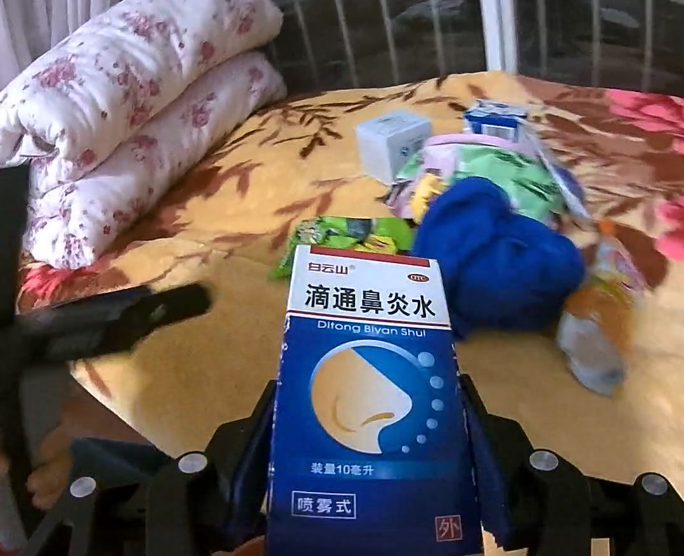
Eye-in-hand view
Question: From the camera, how far is the small blue-and-white carton at (493, 115)? Answer in a sentence.
Answer: The distance from the camera to the small blue-and-white carton at (493, 115) is 40.3 cm.

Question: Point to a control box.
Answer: I'd need a view that shows the control box, and this one doesn't.

Question: Quick one: depth of the point at (237, 411)? Answer in a sentence.
Answer: The z-distance from the camera to the point at (237, 411) is 23.9 cm.

Question: quick q: the white cube box at (390, 144) under 70 cm from the cam?
Answer: yes

Question: nearer the camera? the soft bunched blue cloth at (499, 260) or the point at (426, 362)
Answer in a sentence.
Answer: Of the soft bunched blue cloth at (499, 260) and the point at (426, 362), the shallower in depth is the point at (426, 362).

